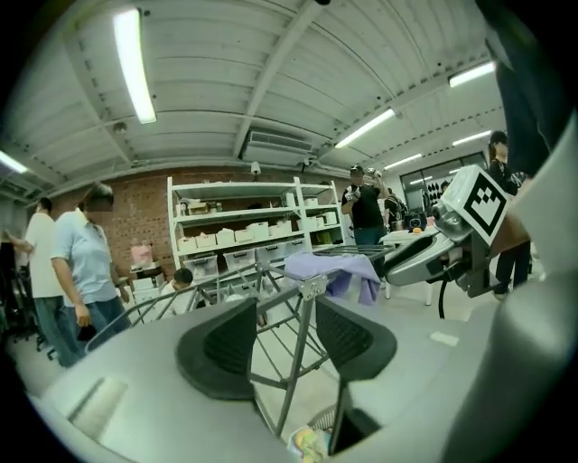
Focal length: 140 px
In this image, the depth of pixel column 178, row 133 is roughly 1.52 metres.
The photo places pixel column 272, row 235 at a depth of 2.05 metres.
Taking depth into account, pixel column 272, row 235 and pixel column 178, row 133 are 2.26 metres apart.
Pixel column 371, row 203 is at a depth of 1.62 metres.
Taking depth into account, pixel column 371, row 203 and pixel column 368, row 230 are 0.35 metres apart.
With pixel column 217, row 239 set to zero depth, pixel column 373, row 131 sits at 0.65 metres.
